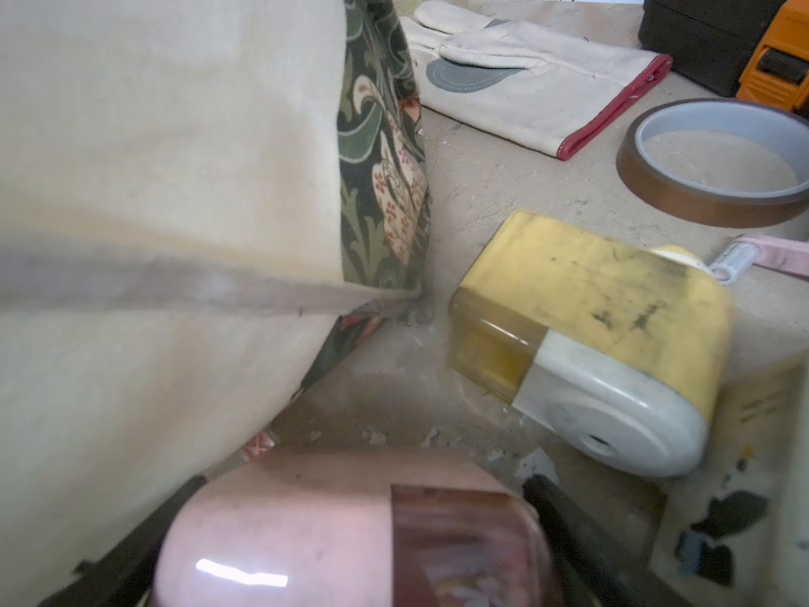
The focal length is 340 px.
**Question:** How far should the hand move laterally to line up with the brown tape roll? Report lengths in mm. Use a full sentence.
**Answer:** Laterally, the brown tape roll lies away from the gripper tips by 167 millimetres right.

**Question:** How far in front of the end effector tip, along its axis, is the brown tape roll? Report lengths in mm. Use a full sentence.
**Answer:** The along-axis distance from the fingertips to the brown tape roll works out to 120 millimetres.

